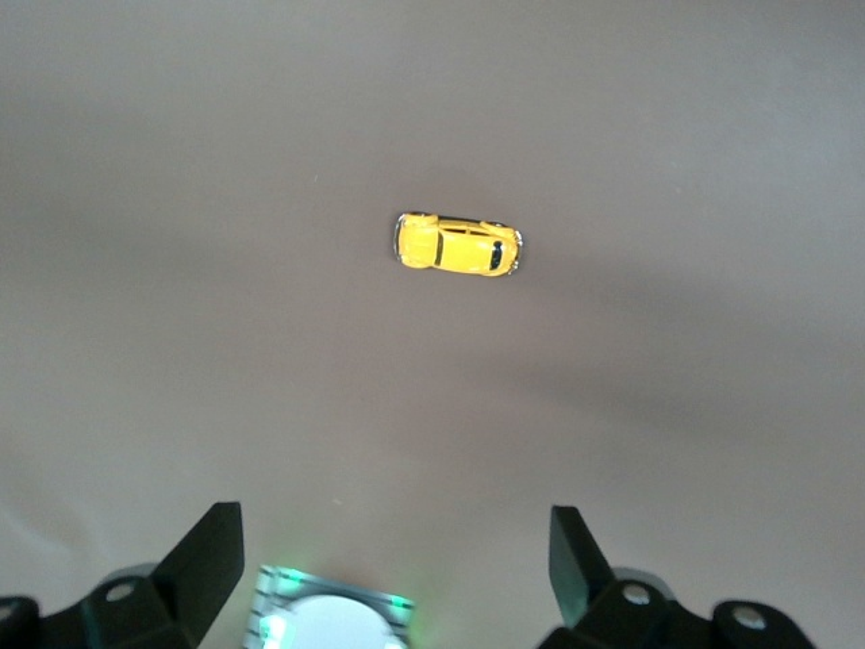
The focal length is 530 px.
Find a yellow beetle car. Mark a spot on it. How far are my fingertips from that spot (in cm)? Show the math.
Where the fingertips would meet: pixel (401, 517), depth ≈ 16.4 cm
Yellow beetle car: pixel (452, 244), depth ≈ 44.4 cm
Ahead = object depth - fingertip depth = 44.4 - 16.4 = 28.0 cm
Right of the fingertips ≈ 2.5 cm
Down from the fingertips ≈ -13.0 cm
Straight-line distance = √(ahead² + right² + down²) = √(28.0² + 2.5² + (-13.0)²) = 31.0 cm
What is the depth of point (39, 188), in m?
0.477
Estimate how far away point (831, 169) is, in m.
0.439
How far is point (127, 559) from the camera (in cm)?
65.3
